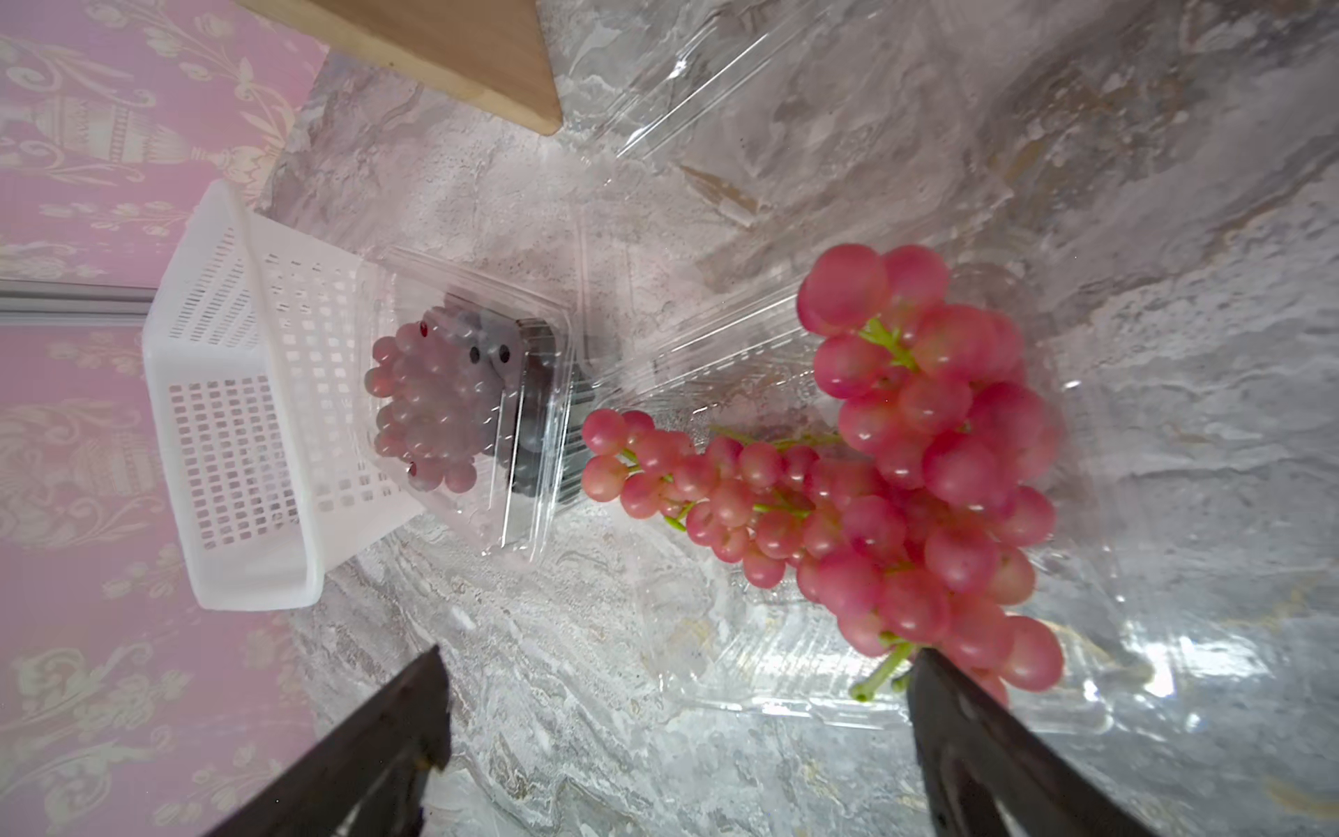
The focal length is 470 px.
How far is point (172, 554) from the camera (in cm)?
63.4
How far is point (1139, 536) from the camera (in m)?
0.156
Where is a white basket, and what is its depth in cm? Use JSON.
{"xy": [281, 501], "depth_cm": 52.1}
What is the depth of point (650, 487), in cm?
19.6
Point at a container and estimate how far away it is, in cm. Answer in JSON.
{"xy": [481, 402], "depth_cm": 24.7}
